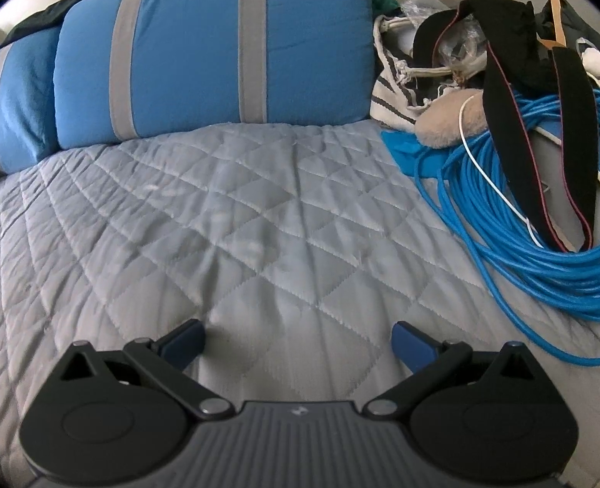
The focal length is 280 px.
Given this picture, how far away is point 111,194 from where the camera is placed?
0.875 ft

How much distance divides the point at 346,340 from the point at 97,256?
0.20 m

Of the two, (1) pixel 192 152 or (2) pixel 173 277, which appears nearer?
(2) pixel 173 277

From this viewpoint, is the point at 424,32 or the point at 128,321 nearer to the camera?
the point at 128,321

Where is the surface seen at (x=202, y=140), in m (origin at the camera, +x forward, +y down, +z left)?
(0.328, -0.131, 0.122)

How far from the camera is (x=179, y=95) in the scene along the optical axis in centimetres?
36.2

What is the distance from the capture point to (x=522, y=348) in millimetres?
69

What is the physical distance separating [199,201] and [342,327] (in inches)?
6.68

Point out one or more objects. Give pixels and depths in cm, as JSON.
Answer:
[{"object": "striped bag", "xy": [396, 91], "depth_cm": 34.9}, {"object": "black strap", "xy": [507, 122], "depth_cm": 21.4}]

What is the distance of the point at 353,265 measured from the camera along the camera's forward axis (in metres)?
0.19

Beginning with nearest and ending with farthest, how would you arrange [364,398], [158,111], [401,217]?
[364,398] → [401,217] → [158,111]

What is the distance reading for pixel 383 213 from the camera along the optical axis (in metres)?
0.24

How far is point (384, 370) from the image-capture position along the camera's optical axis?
0.13 metres

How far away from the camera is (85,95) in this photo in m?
0.33

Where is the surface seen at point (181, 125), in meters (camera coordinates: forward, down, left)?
(0.389, -0.184, 0.181)

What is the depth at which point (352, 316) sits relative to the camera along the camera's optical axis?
0.15m

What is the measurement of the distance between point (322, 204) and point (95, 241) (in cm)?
20.2

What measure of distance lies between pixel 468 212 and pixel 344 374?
0.21 meters
